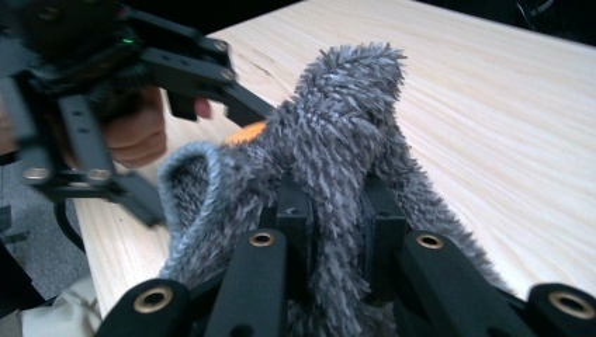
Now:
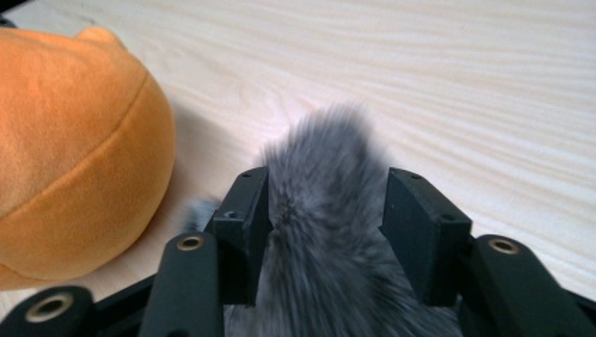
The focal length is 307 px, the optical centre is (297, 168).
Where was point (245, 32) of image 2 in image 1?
[423, 132]
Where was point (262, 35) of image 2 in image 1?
[442, 141]
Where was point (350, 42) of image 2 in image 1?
[544, 181]
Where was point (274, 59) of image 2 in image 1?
[460, 176]
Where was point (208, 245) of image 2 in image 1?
on the gripper
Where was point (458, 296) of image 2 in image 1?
on the gripper
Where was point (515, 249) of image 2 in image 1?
on the gripper
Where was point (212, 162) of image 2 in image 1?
hidden
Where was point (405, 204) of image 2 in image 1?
on the gripper
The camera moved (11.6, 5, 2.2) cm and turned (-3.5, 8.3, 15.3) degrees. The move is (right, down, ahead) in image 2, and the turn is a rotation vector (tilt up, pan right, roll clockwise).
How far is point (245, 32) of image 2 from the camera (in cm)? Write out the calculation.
Match in image 1: (423, 132)
Lens distortion: small
With the camera's turn undone = (423, 132) rotated by (3.5, -8.3, -15.3) degrees = (360, 90)
Disparity in x = 360 - 245 = 115 px
Pixels from centre = 360 - 297 = 63 px
Depth = (focal length * move right - pixels from centre * move ahead) / disparity = (307 * 11.6 - 63 * 2.2) / 115 = (3561.2 - 138.6) / 115 = 3422.6 / 115 = 29.8 cm
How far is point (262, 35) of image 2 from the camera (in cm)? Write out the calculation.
Match in image 1: (442, 141)
Lens distortion: small
With the camera's turn undone = (442, 141) rotated by (3.5, -8.3, -15.3) degrees = (379, 94)
Disparity in x = 379 - 262 = 117 px
Pixels from centre = 379 - 297 = 82 px
Depth = (focal length * move right - pixels from centre * move ahead) / disparity = (307 * 11.6 - 82 * 2.2) / 117 = (3561.2 - 180.4) / 117 = 3380.8 / 117 = 28.9 cm
